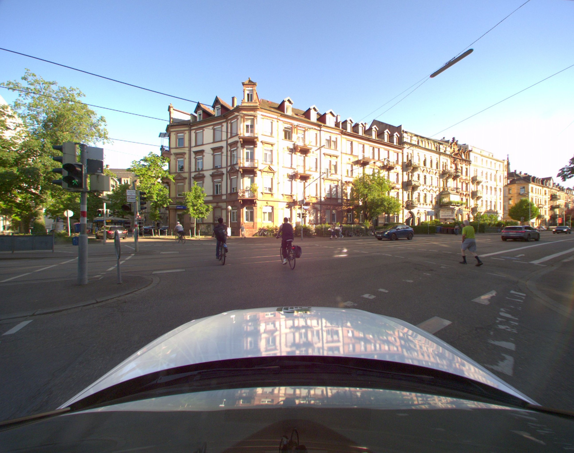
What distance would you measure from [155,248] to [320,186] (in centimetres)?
2274

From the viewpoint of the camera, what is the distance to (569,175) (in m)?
30.1

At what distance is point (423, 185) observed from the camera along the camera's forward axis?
140 ft

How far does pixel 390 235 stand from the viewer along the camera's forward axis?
21341 millimetres

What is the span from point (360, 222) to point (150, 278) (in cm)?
3313

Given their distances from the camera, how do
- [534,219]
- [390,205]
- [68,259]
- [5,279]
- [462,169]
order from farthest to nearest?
1. [534,219]
2. [462,169]
3. [390,205]
4. [68,259]
5. [5,279]

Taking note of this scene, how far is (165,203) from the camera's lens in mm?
26789

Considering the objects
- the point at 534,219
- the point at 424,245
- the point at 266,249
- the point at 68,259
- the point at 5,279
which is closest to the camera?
the point at 5,279

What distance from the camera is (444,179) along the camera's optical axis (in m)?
46.0

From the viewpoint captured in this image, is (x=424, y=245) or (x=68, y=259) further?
(x=424, y=245)

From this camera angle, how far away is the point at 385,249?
13.2 meters

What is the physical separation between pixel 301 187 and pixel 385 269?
23.5 meters

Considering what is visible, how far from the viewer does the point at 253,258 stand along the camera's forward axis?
9.56 meters

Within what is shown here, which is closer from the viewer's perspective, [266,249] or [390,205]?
[266,249]

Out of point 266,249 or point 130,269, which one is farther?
point 266,249

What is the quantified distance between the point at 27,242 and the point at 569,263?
2431cm

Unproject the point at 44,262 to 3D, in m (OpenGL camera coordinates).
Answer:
(-9.74, -1.45, -8.47)

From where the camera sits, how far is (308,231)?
25.7 m

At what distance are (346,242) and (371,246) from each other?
160 inches

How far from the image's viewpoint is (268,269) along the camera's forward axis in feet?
23.2

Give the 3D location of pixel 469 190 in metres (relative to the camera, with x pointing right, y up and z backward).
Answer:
(42.61, 8.29, -51.40)

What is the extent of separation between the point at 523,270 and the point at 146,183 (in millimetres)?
33750

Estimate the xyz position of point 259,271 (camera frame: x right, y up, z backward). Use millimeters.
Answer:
(-984, -1428, -6749)
